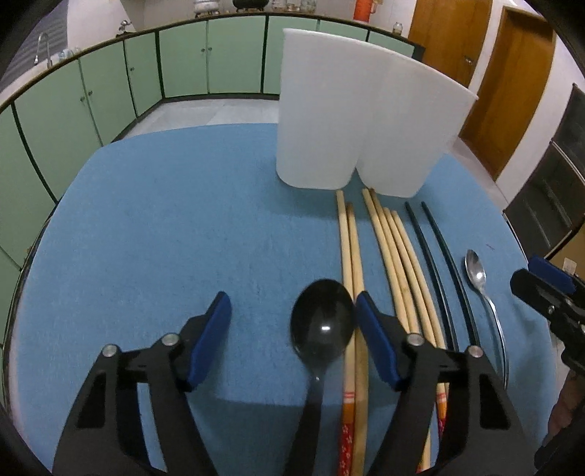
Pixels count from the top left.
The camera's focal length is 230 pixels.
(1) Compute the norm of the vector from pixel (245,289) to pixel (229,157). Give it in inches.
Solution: 5.2 inches
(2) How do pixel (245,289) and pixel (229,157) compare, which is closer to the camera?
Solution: Pixel (245,289)
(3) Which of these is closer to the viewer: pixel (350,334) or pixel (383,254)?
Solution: Pixel (350,334)
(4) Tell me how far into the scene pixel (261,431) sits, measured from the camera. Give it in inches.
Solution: 3.1 inches
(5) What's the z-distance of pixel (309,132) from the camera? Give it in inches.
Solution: 5.5 inches
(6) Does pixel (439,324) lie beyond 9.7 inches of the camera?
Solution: No
